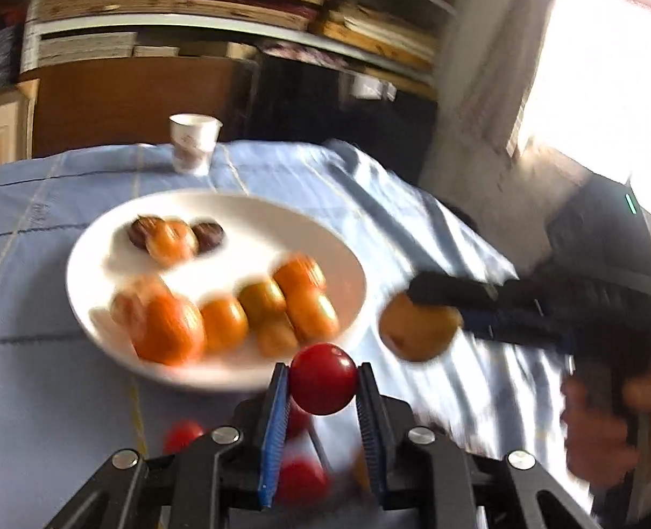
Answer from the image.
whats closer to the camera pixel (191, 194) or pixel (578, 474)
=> pixel (578, 474)
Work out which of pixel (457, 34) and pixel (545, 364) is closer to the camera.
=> pixel (545, 364)
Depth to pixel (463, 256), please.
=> ~45.8 centimetres
